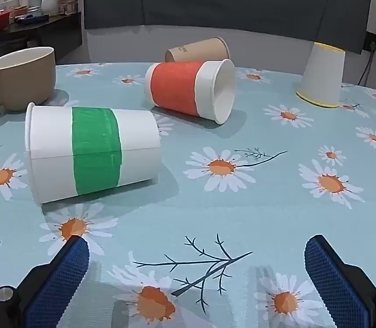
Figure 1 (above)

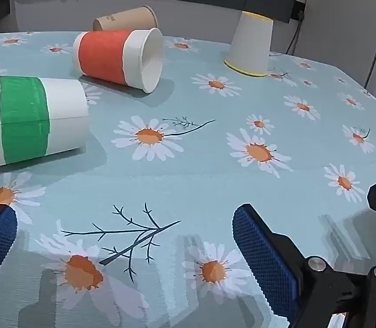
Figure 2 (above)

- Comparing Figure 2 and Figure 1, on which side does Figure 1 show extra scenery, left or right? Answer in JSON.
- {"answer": "left"}
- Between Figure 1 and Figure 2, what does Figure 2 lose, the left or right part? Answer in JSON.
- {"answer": "left"}
